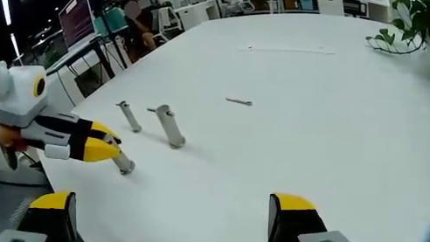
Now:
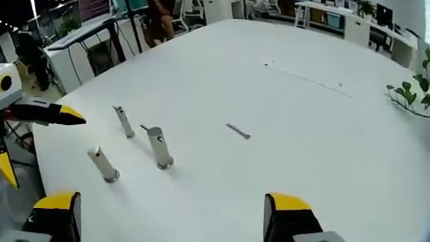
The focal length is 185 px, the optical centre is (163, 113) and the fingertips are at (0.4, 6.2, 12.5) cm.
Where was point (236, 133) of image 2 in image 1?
[237, 103]
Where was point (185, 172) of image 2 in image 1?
[199, 147]
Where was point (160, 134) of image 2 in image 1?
[168, 110]
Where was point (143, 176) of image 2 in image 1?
[158, 160]
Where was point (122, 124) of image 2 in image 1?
[128, 120]
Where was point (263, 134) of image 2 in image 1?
[262, 100]
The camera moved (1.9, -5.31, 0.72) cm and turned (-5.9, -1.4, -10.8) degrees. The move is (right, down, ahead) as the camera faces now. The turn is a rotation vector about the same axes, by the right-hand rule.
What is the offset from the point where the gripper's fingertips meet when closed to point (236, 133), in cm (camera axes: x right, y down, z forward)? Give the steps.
Match in image 1: (237, 103)
Lens distortion: small
Without the rotation = (237, 103) rotated by (5.9, 1.4, 10.8) degrees = (245, 98)
Parallax in y = 98 − 133 = -35 px
Pixels from centre = 98 − 113 = -15 px
Depth = (focal length × move down − pixels from centre × move ahead) / parallax = (185 × (-5.31) − (-15) × 0.72) / (-35) = (-982.35 − (-10.8)) / (-35) = -971.55 / (-35) = 27.8 cm
Right of the camera ≈ 11.5 cm
Down from the camera ≈ 3.1 cm
Offset = (right, down, depth) − fingertips = (11.5, 3.1, 27.8) − (0.4, 6.2, 12.5) = (11.1, -3.1, 15.3) cm
Would closing now pinch that exact spot? no
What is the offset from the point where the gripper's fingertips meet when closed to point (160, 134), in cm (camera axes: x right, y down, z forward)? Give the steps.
Match in image 1: (168, 110)
Lens distortion: small
Without the rotation = (168, 110) rotated by (5.9, 1.4, 10.8) degrees = (175, 92)
Parallax in y = 92 − 134 = -42 px
Pixels from centre = 92 − 113 = -21 px
Depth = (focal length × move down − pixels from centre × move ahead) / parallax = (185 × (-5.31) − (-21) × 0.72) / (-42) = (-982.35 − (-15.12)) / (-42) = -967.23 / (-42) = 23.0 cm
Right of the camera = (x − centre x) × depth / focal length = (160 − 163) × 23.0 / 185 = -0.4 cm
Down from the camera = (y − centre y) × depth / focal length = (134 − 113) × 23.0 / 185 = 2.6 cm
Offset = (right, down, depth) − fingertips = (-0.4, 2.6, 23.0) − (0.4, 6.2, 12.5) = (-0.8, -3.6, 10.5) cm
Would closing now pinch that exact spot? no
